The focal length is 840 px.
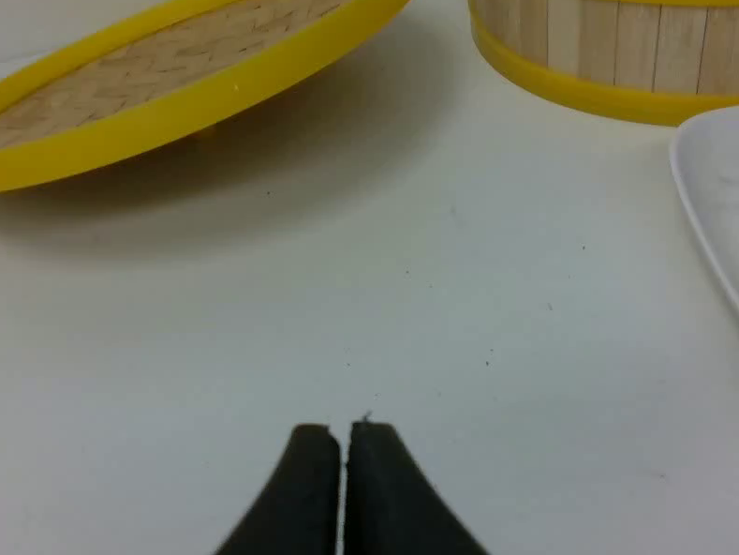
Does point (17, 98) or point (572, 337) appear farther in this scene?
point (17, 98)

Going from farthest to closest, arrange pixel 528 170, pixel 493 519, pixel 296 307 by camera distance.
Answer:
pixel 528 170
pixel 296 307
pixel 493 519

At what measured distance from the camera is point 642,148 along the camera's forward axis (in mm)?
389

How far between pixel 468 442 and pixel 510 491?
2.3 centimetres

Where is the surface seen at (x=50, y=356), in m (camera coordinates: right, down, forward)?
(-0.130, 0.032, 0.338)

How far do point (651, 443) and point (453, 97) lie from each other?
0.755 ft

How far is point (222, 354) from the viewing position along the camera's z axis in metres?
0.326

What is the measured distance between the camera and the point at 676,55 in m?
0.372

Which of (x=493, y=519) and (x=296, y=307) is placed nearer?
(x=493, y=519)

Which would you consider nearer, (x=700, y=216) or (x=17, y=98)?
(x=700, y=216)

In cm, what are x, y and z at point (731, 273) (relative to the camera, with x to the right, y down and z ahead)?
(12.7, -0.2, 30.7)

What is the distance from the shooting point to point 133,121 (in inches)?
12.43

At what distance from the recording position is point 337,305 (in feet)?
1.110

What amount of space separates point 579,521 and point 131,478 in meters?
0.147

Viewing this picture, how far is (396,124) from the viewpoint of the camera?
43.1 cm

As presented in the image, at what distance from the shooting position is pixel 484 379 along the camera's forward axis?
300mm

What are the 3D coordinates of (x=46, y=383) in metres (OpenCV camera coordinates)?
(-0.127, 0.042, 0.327)

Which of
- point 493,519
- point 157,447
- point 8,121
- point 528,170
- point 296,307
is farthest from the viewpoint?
point 8,121

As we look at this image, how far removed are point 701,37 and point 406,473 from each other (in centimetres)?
32.1

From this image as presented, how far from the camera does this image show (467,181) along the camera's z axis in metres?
0.388

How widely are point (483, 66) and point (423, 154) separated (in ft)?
0.282

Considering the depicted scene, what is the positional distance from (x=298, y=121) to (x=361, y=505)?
1.212 feet

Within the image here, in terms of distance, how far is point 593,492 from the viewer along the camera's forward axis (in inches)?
10.32
